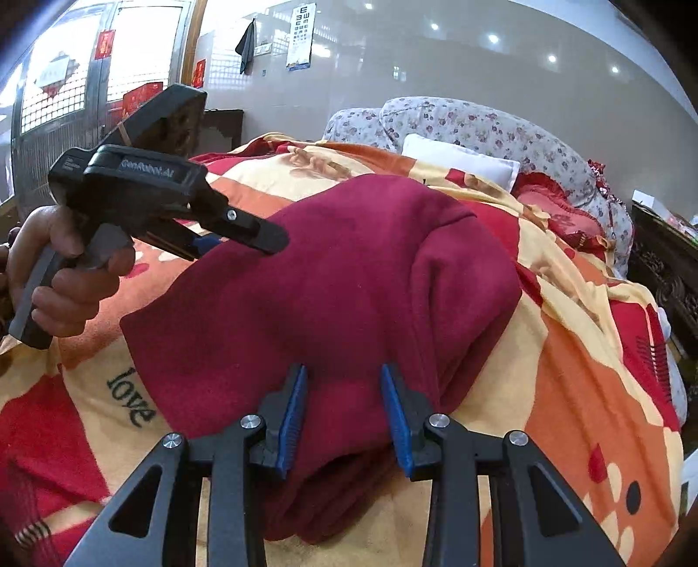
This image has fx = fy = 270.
> what depth is the white pillow at column 463, row 164 at
Answer in centimetres.
70.8 centimeters
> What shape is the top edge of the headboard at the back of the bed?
Its top edge is curved, like a wide arch.
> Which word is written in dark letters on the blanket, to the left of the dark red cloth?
Love
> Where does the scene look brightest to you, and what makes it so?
It looks brightest at the upper left, where light comes in through the glass panes.
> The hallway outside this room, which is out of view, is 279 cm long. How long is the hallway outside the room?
The hallway is 279 cm long.
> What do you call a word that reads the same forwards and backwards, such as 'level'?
A word like that is called a palindrome.
